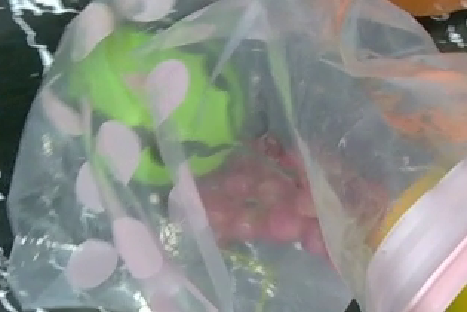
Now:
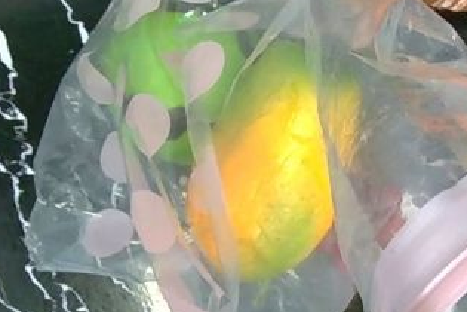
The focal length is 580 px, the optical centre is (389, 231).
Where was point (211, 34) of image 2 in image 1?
[170, 51]
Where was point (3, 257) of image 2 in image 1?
out of view
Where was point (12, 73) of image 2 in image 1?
out of view
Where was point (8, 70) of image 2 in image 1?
out of view
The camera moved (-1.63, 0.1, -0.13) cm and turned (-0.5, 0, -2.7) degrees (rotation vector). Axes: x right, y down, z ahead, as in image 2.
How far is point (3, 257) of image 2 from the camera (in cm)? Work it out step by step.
In image 1: out of view, so can't triangulate
Depth by eye ≈ 32.6 cm
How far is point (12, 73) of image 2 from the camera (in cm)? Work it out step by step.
In image 1: out of view, so can't triangulate
Depth by eye ≈ 31.8 cm
